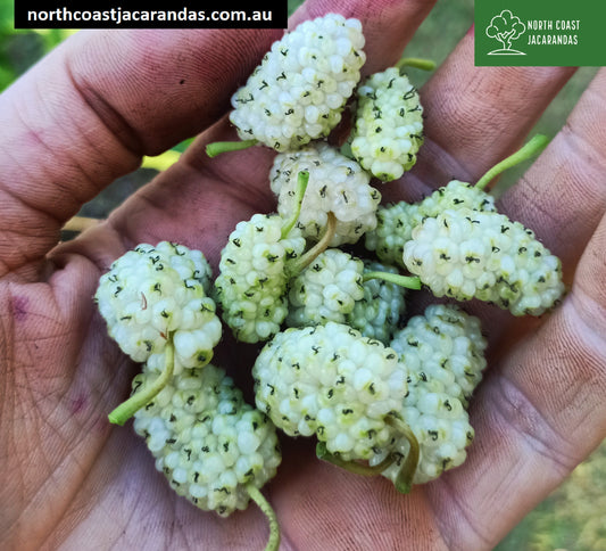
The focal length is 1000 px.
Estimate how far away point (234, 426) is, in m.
0.161
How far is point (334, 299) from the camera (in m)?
0.161
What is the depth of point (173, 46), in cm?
17.2
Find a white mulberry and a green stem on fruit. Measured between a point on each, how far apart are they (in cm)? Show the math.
White mulberry: pixel (484, 261), depth ≈ 16.1 cm
Green stem on fruit: pixel (146, 391), depth ≈ 15.3 cm
Difference across the image ≈ 5.7 cm
Depth difference = 16.1 - 15.3 = 0.8 cm
Total distance = sqrt(difference across the image^2 + depth difference^2) = sqrt(5.7^2 + 0.8^2) = 5.8 cm
